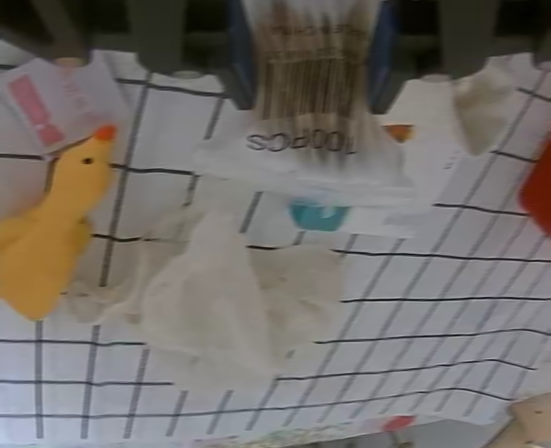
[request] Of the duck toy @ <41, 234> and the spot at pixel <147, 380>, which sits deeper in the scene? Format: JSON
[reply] {"answer": "spot at pixel <147, 380>"}
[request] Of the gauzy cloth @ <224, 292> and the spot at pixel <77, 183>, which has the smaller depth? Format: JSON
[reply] {"answer": "spot at pixel <77, 183>"}
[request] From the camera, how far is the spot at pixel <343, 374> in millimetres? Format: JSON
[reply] {"answer_mm": 473}
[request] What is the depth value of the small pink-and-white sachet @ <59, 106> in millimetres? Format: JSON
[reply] {"answer_mm": 232}
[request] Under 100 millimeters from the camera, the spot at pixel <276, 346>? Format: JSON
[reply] {"answer": false}
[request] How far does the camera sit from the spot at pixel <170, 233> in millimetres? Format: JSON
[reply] {"answer_mm": 311}
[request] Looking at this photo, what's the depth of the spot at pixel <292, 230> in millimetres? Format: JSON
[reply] {"answer_mm": 339}
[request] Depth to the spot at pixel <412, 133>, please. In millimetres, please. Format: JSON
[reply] {"answer_mm": 275}
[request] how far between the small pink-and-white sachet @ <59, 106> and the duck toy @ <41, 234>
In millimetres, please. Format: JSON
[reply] {"answer_mm": 65}
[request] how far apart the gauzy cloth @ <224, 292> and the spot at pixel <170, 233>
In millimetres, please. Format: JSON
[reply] {"answer_mm": 50}
